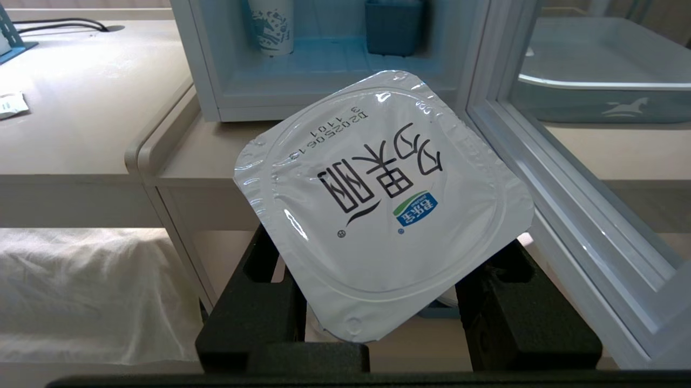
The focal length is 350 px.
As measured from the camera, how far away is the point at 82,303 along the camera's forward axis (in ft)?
2.473

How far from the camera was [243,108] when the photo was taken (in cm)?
47.5

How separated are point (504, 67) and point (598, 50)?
0.519 m

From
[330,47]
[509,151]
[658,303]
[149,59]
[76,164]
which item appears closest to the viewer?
[658,303]

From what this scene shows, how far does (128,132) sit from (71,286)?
1.524 ft

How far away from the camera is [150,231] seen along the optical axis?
0.709 m

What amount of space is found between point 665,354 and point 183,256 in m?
0.551

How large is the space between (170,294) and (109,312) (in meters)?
0.154

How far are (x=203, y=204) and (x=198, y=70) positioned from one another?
0.549 feet

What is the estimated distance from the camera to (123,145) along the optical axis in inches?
18.37

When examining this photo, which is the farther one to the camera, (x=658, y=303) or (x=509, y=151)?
(x=509, y=151)

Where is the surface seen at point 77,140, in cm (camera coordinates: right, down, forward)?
(-36.8, -7.4, 48.0)

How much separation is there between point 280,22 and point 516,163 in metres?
0.396

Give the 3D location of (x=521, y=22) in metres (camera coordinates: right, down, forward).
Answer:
(0.174, -0.172, 0.349)

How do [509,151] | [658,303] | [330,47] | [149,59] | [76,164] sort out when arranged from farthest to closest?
1. [149,59]
2. [330,47]
3. [76,164]
4. [509,151]
5. [658,303]

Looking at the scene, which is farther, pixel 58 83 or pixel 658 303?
pixel 58 83

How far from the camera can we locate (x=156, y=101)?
0.569 metres

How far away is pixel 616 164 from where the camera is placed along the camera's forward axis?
17.12 inches

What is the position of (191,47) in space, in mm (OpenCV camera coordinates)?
(-184, -176, 418)

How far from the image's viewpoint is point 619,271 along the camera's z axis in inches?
9.20

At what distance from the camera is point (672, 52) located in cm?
59.8

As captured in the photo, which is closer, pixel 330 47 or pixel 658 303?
pixel 658 303

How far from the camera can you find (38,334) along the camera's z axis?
777mm
